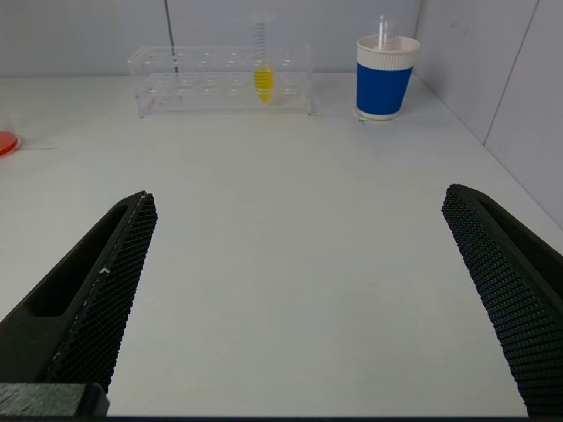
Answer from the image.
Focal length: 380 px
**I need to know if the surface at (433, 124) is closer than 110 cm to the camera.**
Yes.

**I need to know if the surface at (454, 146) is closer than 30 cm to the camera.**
No.

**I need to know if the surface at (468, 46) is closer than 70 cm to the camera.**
Yes.

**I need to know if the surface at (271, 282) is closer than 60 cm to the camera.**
Yes.

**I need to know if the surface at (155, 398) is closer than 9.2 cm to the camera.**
No.

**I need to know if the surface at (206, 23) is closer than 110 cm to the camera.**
Yes.

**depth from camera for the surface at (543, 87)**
35.2 cm.

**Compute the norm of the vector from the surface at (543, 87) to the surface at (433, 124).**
15.3 cm.

